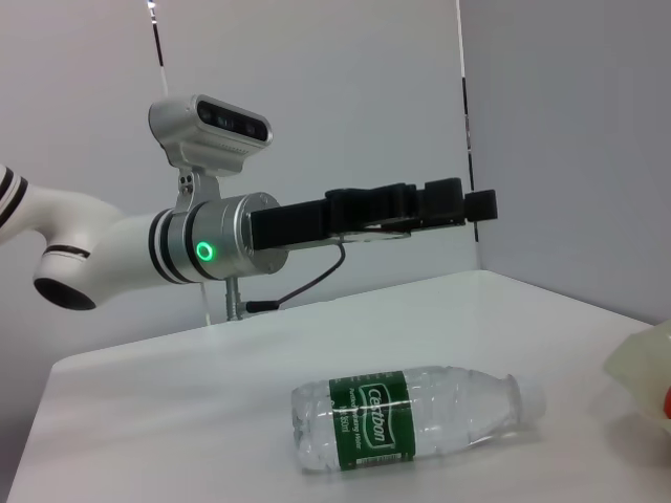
What does the bottle at (383, 418) measure across in mm? Return JSON.

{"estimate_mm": 59}

Can you estimate how long the bottle at (383, 418) is in mm? Return JSON.

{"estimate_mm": 175}

depth from camera for the bottle at (383, 418)
Use mm. Return JSON.

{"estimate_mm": 431}

